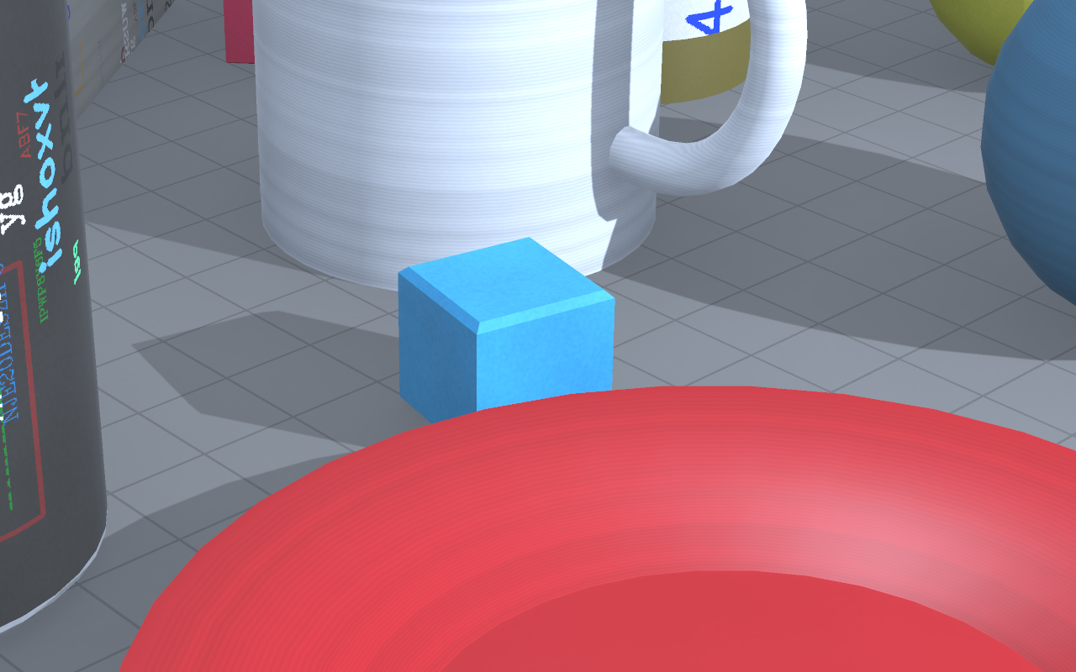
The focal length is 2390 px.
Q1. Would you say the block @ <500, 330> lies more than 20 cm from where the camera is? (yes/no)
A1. yes

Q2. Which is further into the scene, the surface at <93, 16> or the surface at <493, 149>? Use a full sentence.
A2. Depth comparison of the surface at <93, 16> and the surface at <493, 149>: the farther is the surface at <93, 16>.

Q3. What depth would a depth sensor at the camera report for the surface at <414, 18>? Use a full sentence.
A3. Relative to the camera, the surface at <414, 18> sits at a depth of 42.4 cm.

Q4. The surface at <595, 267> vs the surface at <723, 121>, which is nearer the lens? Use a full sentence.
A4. Of the surface at <595, 267> and the surface at <723, 121>, the shallower in depth is the surface at <595, 267>.

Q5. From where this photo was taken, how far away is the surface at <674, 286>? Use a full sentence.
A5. From the viewpoint of this photo, the surface at <674, 286> is 45.4 cm away.

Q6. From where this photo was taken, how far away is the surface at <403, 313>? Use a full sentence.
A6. From the lens, the surface at <403, 313> is about 40.2 cm away.

